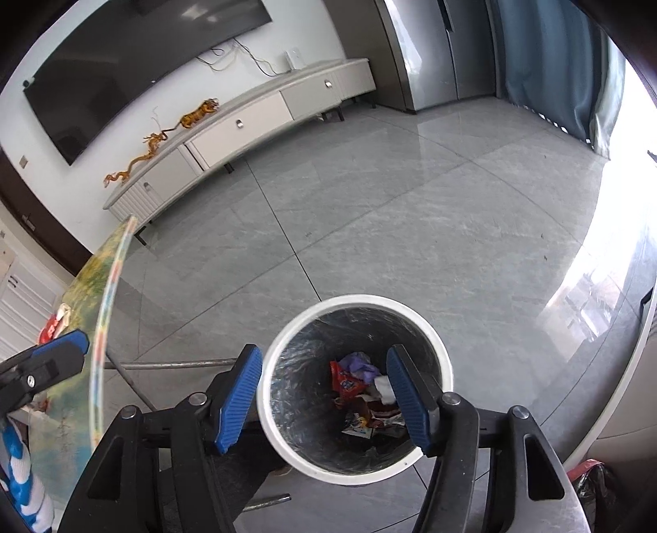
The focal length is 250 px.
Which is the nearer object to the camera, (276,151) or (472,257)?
(472,257)

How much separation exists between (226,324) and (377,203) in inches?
25.41

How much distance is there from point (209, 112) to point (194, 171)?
0.38 meters

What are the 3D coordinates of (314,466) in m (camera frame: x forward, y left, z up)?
(0.240, 0.011, -0.212)

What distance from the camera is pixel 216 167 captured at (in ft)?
4.13

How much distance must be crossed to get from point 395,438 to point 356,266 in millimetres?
470

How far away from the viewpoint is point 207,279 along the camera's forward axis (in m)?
0.90

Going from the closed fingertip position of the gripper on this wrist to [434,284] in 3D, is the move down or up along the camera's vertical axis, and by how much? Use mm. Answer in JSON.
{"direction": "up", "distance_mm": 39}

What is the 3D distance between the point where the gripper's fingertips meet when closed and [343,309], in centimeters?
23.1

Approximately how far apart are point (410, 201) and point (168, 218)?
1468 millimetres

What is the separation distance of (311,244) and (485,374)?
63.6 cm

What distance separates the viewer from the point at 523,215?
617 millimetres

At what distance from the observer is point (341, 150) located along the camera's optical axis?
1125mm

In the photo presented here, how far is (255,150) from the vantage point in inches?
58.02

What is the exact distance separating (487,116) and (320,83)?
0.99m

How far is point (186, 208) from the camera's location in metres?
1.36

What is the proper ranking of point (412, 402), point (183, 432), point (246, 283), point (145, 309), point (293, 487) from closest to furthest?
1. point (183, 432)
2. point (412, 402)
3. point (293, 487)
4. point (246, 283)
5. point (145, 309)

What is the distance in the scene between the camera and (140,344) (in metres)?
0.86

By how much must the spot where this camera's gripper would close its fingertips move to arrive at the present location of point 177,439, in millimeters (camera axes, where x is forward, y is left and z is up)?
(-72, 46, -10)

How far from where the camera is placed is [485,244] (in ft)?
2.02

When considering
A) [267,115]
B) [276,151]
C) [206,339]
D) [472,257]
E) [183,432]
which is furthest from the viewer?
[276,151]

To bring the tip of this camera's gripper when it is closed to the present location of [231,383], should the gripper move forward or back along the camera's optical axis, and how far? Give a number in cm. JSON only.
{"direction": "back", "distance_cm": 4.1}

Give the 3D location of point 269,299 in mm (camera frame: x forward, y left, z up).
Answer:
(748, 166, -43)

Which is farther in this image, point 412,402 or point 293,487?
point 293,487

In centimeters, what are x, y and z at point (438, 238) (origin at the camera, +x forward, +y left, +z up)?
(68.0, -33.4, 14.0)

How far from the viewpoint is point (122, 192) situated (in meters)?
1.04

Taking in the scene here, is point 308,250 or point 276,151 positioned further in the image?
point 276,151
